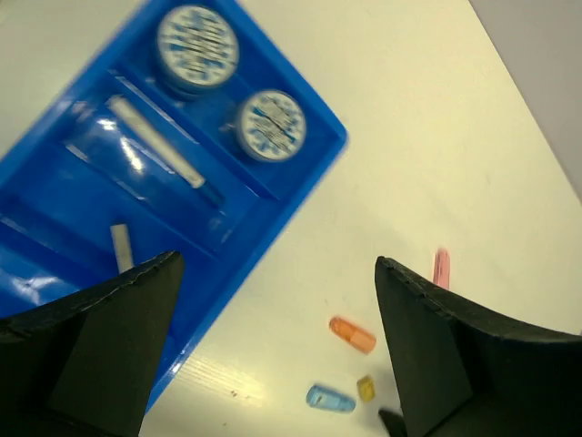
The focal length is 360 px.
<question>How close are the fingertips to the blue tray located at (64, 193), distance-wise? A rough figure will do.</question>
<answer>The gap is 26 cm.</answer>
